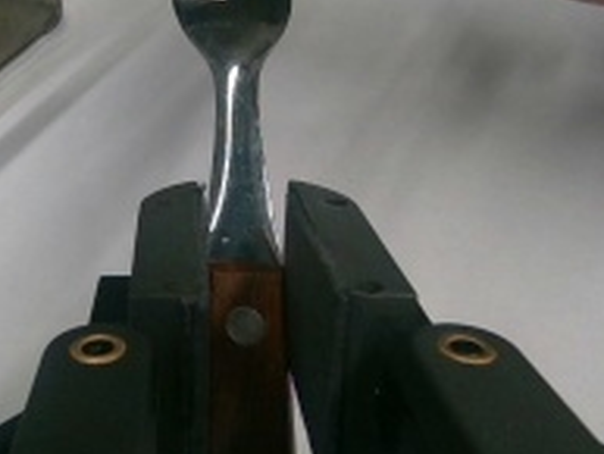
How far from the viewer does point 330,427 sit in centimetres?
8.0

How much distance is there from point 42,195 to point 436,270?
0.12 metres

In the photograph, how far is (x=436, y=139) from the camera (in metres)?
0.24

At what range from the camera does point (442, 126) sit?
24.0cm

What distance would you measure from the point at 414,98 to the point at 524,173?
4.4cm

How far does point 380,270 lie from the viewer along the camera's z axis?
3.20 inches

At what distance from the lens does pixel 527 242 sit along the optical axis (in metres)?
0.22

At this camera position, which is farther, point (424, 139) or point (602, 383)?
point (424, 139)

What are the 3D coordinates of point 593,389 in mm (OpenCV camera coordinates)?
(73, 42, 193)

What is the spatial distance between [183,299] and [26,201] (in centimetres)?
13.7

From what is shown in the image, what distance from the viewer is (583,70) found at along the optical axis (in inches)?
10.58

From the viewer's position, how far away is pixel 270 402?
0.09 meters

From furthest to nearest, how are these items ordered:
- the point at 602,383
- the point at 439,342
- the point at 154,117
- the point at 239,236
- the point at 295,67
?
the point at 295,67, the point at 154,117, the point at 602,383, the point at 239,236, the point at 439,342

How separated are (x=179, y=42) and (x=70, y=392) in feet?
0.66

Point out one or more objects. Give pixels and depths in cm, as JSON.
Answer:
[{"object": "fork", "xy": [236, 136], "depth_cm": 10.5}, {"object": "desk", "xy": [580, 230], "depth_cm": 22.3}]

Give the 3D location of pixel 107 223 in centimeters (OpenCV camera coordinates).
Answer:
(-5.7, -0.1, 19.3)

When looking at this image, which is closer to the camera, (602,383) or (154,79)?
(602,383)

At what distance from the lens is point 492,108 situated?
0.25m
